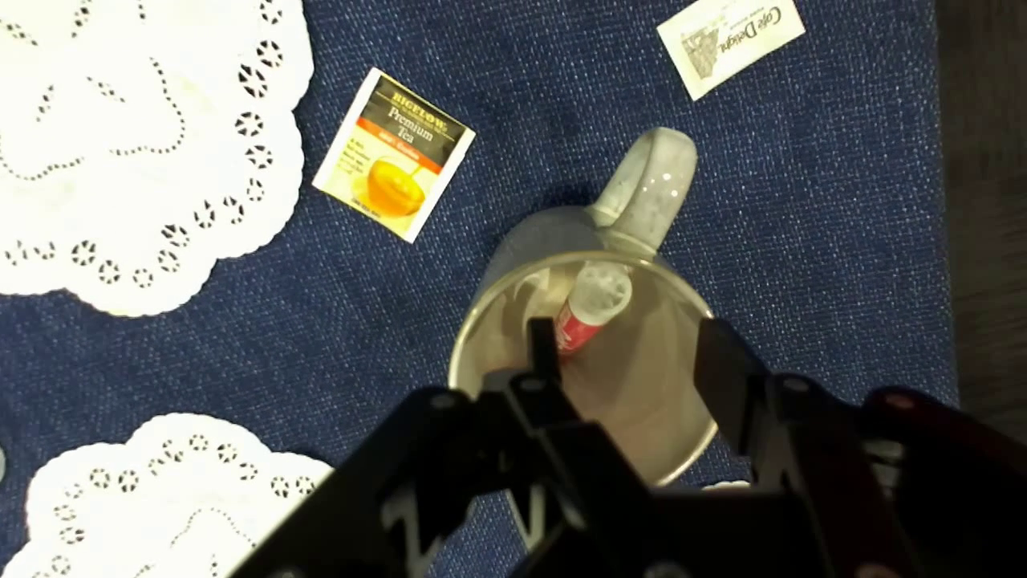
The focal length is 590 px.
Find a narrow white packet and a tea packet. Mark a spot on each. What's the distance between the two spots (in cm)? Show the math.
Narrow white packet: pixel (730, 44), depth ≈ 26.9 cm
Tea packet: pixel (393, 156), depth ≈ 28.4 cm
Difference across the image ≈ 16.4 cm
Depth difference = 28.4 - 26.9 = 1.5 cm
Distance = √(difference across the image² + depth difference²) = √(16.4² + 1.5²) = 16.5 cm
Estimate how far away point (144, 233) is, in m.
0.30
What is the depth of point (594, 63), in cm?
27.3
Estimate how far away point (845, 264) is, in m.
0.30
